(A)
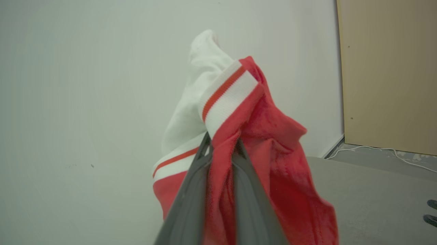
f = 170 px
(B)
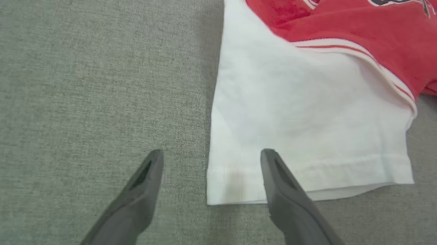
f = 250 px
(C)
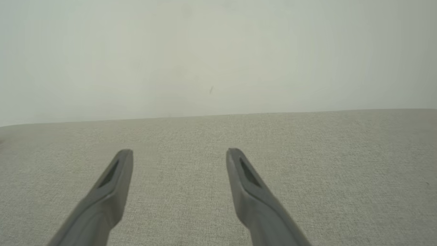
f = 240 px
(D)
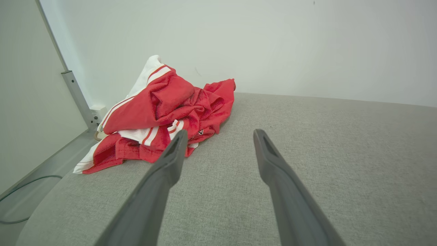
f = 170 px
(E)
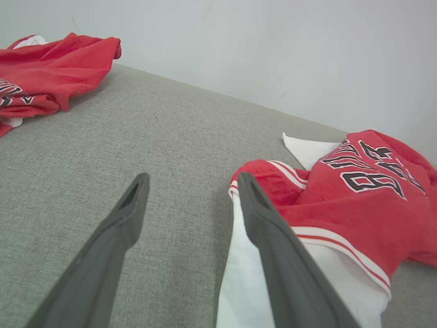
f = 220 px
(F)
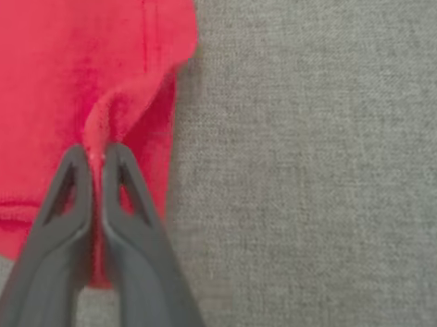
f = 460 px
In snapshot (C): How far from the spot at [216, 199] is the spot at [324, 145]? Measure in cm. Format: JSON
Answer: {"answer_cm": 16.0}
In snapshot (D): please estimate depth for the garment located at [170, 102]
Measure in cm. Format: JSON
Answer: {"answer_cm": 24.0}
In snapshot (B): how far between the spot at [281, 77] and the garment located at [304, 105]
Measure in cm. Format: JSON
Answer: {"answer_cm": 2.1}
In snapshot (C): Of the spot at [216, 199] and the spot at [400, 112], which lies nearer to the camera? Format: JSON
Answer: {"answer": "spot at [216, 199]"}
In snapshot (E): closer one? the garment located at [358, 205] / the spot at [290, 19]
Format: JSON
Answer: {"answer": "garment located at [358, 205]"}
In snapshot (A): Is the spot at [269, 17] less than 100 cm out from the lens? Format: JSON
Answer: {"answer": true}
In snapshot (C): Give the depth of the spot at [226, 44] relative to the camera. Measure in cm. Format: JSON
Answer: {"answer_cm": 52.1}
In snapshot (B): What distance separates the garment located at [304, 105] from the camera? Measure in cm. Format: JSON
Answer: {"answer_cm": 13.4}
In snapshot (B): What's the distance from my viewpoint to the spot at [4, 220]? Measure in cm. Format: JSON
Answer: {"answer_cm": 8.1}
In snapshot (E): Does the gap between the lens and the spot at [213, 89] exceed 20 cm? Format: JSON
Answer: {"answer": true}
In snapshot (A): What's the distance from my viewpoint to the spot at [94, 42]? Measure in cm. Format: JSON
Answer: {"answer_cm": 35.3}
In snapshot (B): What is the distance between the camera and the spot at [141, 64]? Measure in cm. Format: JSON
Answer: {"answer_cm": 13.3}
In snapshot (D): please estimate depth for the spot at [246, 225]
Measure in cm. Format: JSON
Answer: {"answer_cm": 17.2}
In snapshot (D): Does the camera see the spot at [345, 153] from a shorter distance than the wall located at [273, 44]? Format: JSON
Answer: {"answer": true}
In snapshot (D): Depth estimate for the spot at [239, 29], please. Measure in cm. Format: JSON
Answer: {"answer_cm": 53.2}
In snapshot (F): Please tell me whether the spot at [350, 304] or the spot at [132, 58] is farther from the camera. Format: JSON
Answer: {"answer": "spot at [132, 58]"}
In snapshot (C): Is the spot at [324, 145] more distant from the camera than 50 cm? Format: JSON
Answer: {"answer": false}
